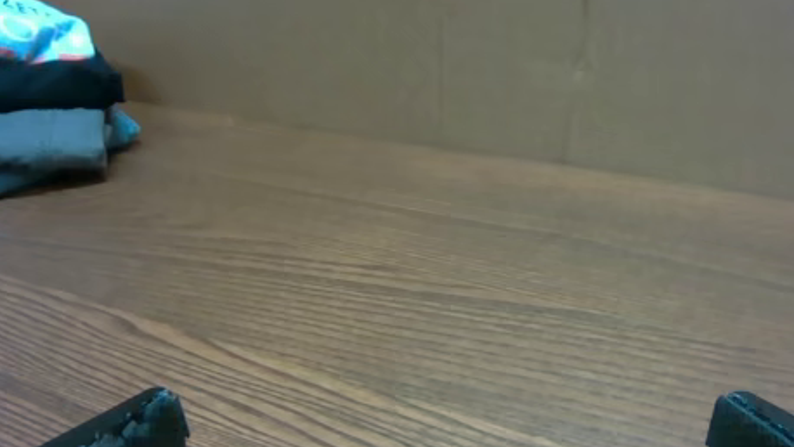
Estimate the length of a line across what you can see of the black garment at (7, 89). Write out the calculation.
Real size ≈ 5.0 cm
Opposite edges: (6, 63), (9, 112)
Apparent size = √((9 − 6)² + (112 − 63)²) = 49 px
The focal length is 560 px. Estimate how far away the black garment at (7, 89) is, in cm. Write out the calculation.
Distance from the camera = focal length × real size ÷ apparent size = 560 × 5.0 ÷ 49 = 57.1 cm
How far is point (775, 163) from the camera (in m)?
0.555
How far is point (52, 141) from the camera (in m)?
0.545
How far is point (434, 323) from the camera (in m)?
0.391
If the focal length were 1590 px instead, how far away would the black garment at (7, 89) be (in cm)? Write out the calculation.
Distance from the camera = focal length × real size ÷ apparent size = 1590 × 5.0 ÷ 49 = 162.2 cm
